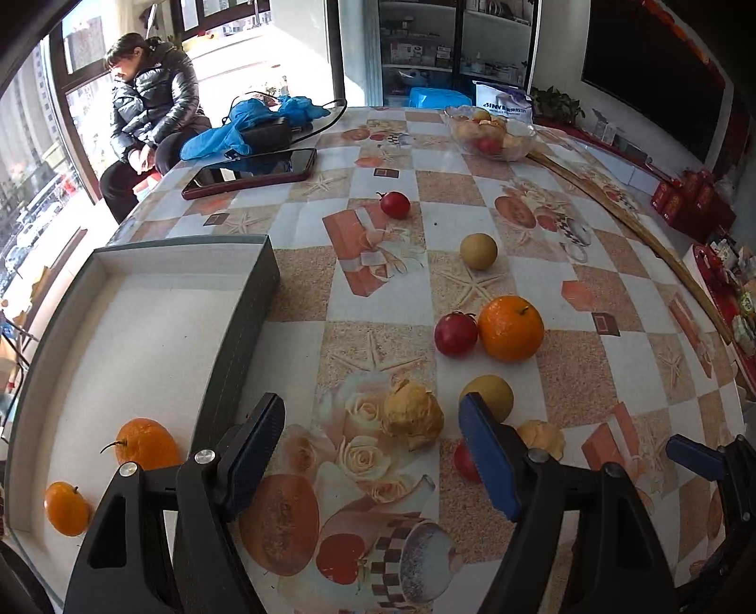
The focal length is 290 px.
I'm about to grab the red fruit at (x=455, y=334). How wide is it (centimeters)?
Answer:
2.4
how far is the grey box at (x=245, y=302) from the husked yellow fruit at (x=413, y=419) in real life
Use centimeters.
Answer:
10.1
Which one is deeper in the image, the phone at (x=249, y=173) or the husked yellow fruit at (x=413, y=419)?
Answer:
phone
